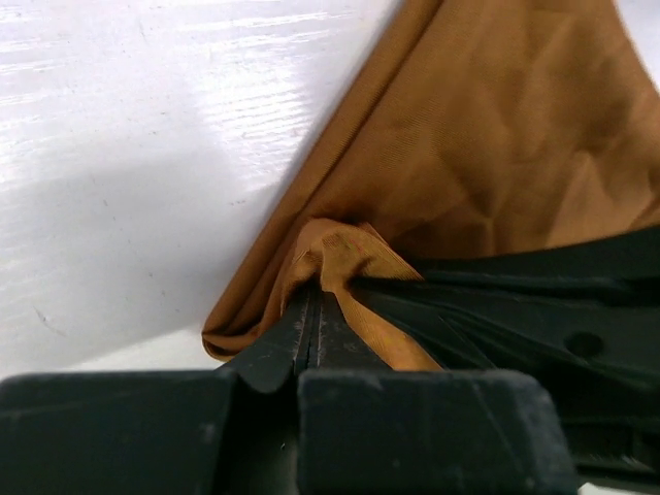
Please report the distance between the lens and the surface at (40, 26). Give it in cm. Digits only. 8
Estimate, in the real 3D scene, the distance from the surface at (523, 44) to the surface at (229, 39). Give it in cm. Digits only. 10
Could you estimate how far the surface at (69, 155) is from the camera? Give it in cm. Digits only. 10
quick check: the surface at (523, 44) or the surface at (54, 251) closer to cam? surface at (54, 251)
